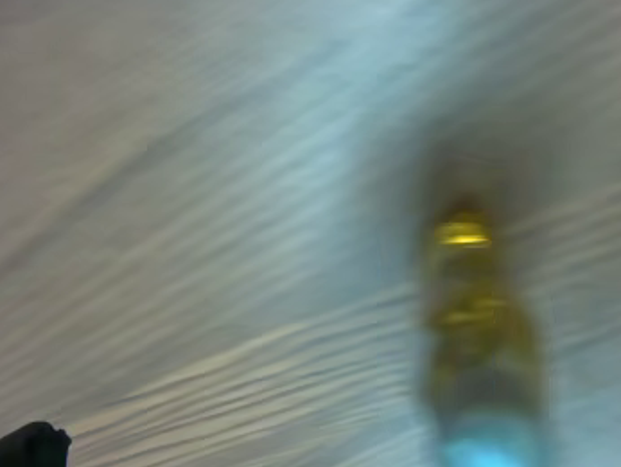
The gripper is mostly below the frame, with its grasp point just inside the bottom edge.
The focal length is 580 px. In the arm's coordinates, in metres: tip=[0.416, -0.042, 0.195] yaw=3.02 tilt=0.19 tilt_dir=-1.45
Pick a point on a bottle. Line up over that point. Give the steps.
Bottle: at (487, 378)
Going straight down, the gripper lands at: (392, 211)
Offset right in the picture ≈ 0.038 m
Offset up in the picture ≈ -0.050 m
Picture right, in the arm's axes = (cos(yaw), sin(yaw)) = (cos(3.02), sin(3.02)) = (-0.993, 0.121)
Picture up, in the arm's axes = (-sin(yaw), cos(yaw)) = (-0.121, -0.993)
Move = offset right × picture right + offset up × picture up = 0.038 × (-0.993, 0.121) + (-0.050) × (-0.121, -0.993) = (-0.032, 0.054) m
Goal = tip + move = (0.416, -0.042) + (-0.032, 0.054) = (0.384, 0.012) m
Distance to move = √((-0.032)² + 0.054²) = 0.063 m
Lined up before moving (within 0.02 m)? 0.063 ≥ 0.02, so no
